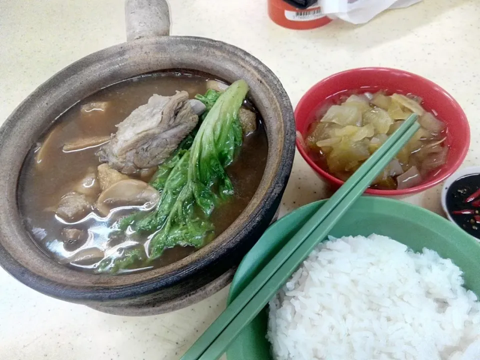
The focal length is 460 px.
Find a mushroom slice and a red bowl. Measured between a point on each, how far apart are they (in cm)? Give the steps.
Mushroom slice: at (127, 196), depth ≈ 27.6 cm
Red bowl: at (389, 85), depth ≈ 32.3 cm
Difference across the image ≈ 18.8 cm
Depth difference = 32.3 - 27.6 = 4.7 cm
Straight-line distance = sqrt(difference across the image^2 + depth difference^2) = sqrt(18.8^2 + 4.7^2) = 19.4 cm
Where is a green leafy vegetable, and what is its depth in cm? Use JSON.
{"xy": [193, 179], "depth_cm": 27.5}
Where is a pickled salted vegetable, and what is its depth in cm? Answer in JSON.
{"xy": [370, 132], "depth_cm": 29.2}
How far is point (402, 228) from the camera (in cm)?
26.8
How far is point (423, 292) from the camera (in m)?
0.257
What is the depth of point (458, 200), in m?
0.297
